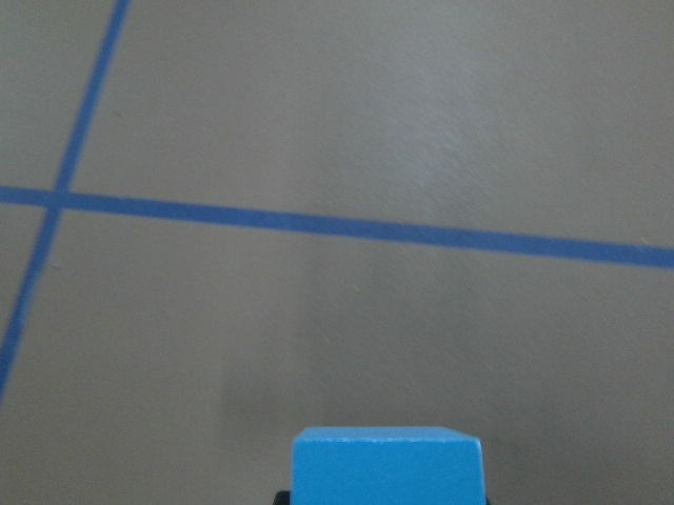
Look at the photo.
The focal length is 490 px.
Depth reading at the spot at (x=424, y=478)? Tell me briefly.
Somewhere near 12.3 centimetres.
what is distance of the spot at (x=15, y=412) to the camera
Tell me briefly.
Close to 23.5 centimetres.
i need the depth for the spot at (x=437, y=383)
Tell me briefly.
It's roughly 22.3 centimetres from the lens.
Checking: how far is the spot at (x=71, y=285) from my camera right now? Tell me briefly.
25.5 centimetres or so.
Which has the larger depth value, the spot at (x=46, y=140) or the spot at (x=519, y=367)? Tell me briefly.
The spot at (x=46, y=140) is further.
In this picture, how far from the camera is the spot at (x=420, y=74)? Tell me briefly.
Its depth is about 27.9 centimetres.
